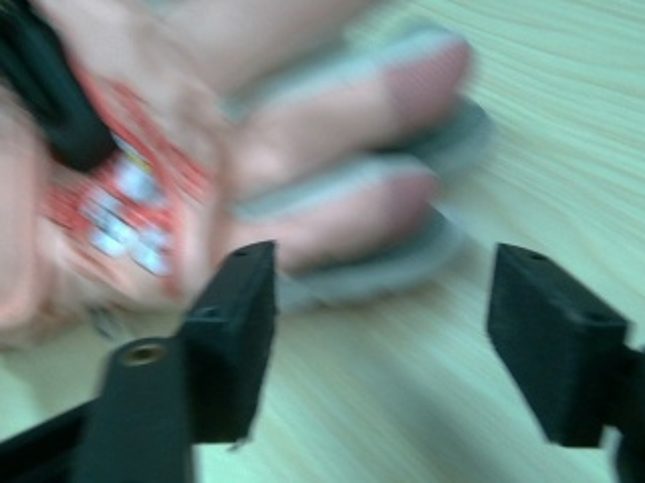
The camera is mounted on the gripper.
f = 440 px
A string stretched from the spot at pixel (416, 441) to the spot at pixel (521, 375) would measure 5.9 cm.
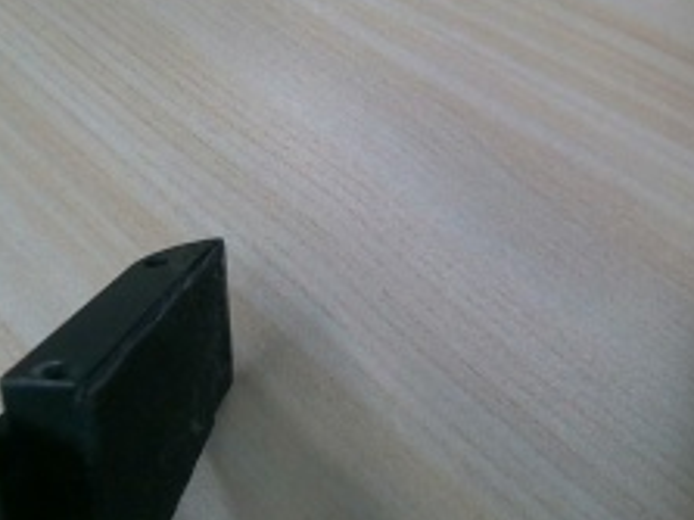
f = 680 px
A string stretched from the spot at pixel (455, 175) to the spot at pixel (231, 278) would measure 4.2 cm.
